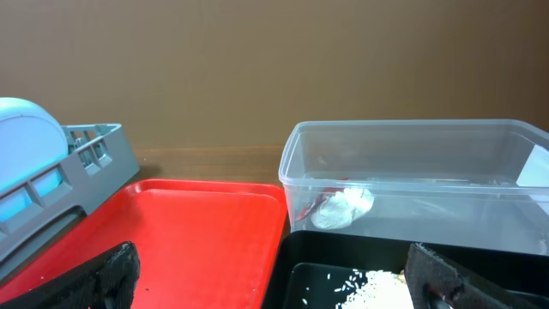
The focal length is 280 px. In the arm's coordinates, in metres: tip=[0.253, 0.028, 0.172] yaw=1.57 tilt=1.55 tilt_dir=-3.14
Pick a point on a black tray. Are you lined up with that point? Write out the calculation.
Black tray: pixel (317, 253)
Going straight down, the gripper lands: below the image
Gap right in the image ≈ 0.037 m
Gap up in the image ≈ 0.166 m
Image right, in the arm's axes = (cos(yaw), sin(yaw)) = (cos(1.57), sin(1.57)) = (0.001, 1.000)
Image up, in the arm's axes = (-sin(yaw), cos(yaw)) = (-1.000, 0.001)
Move = gap right × image right + gap up × image up = 0.037 × (0.001, 1.000) + 0.166 × (-1.000, 0.001) = (-0.166, 0.037) m
Target = tip + move = (0.253, 0.028) + (-0.166, 0.037) = (0.087, 0.065) m
Length of the move = √((-0.166)² + 0.037²) = 0.170 m
Lined up (within 0.02 m)? 0.170 ≥ 0.02, so no
